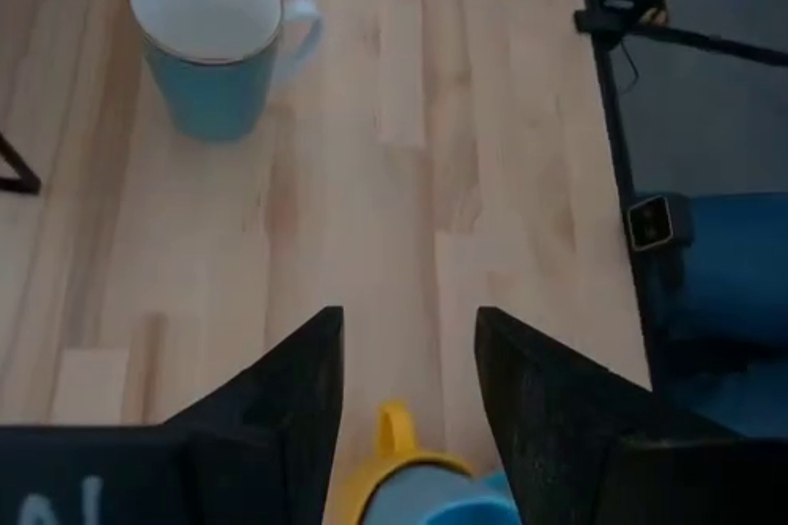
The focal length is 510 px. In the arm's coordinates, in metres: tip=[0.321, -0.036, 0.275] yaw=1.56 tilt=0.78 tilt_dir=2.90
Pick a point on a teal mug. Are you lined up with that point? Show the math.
Teal mug: pixel (213, 11)
Going straight down, the gripper lands at: (301, 425)
Gap right in the picture: about -0.078 m
Gap up in the picture: about 0.230 m
Picture right, in the arm's axes = (cos(yaw), sin(yaw)) = (cos(1.56), sin(1.56)) = (0.011, 1.000)
Picture up, in the arm's axes = (-sin(yaw), cos(yaw)) = (-1.000, 0.011)
Move = gap right * picture right + gap up * picture up = -0.078 * (0.011, 1.000) + 0.230 * (-1.000, 0.011) = (-0.231, -0.075) m
New position = tip + move = (0.321, -0.036) + (-0.231, -0.075) = (0.090, -0.111) m
Distance to move = sqrt((-0.231)^2 + (-0.075)^2) = 0.243 m
Lined up (within 0.02 m)? 0.243 >= 0.02, so no
